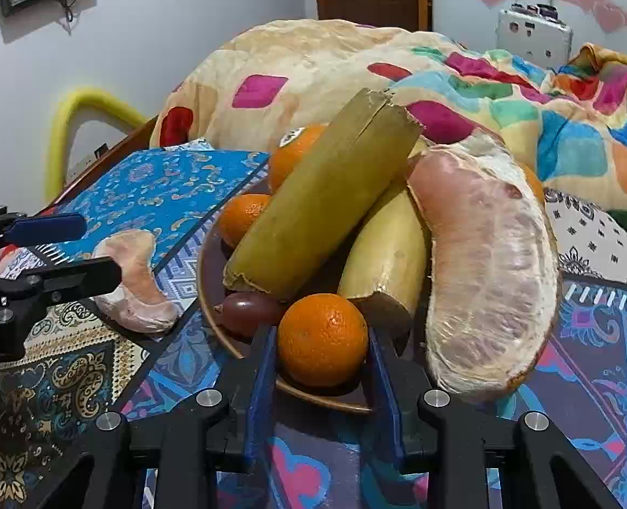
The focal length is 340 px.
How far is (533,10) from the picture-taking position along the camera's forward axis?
1.023 m

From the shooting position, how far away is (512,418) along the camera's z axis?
0.370ft

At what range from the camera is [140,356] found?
6.09 inches

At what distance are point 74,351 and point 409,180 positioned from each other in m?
0.206

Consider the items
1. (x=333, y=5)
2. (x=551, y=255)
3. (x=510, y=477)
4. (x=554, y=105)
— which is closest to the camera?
(x=510, y=477)

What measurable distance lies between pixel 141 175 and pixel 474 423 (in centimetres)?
34.5

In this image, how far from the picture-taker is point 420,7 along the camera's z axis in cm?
143.5

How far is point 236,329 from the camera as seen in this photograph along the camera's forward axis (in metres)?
0.134

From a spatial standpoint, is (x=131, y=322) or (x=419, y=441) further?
(x=131, y=322)

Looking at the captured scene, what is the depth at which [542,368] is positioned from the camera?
0.125 meters

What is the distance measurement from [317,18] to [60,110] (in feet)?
7.087

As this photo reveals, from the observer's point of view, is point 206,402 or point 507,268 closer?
point 206,402

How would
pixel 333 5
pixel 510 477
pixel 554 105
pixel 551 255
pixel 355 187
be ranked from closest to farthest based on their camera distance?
pixel 510 477 < pixel 551 255 < pixel 355 187 < pixel 554 105 < pixel 333 5

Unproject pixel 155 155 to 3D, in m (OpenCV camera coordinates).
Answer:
(-0.175, -0.110, 0.334)

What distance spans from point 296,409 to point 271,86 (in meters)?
0.525

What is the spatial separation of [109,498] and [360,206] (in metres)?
0.132

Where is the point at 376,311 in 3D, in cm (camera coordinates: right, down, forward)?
(2.3, 2.1, 12.1)

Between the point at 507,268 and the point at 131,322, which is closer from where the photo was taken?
the point at 507,268

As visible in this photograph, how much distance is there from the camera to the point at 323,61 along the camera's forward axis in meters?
0.575

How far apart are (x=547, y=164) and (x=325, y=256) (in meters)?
0.398

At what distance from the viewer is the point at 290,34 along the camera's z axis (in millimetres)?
631

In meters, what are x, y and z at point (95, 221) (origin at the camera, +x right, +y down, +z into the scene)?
(-0.198, -0.030, 0.260)

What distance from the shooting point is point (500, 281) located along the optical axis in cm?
10.2
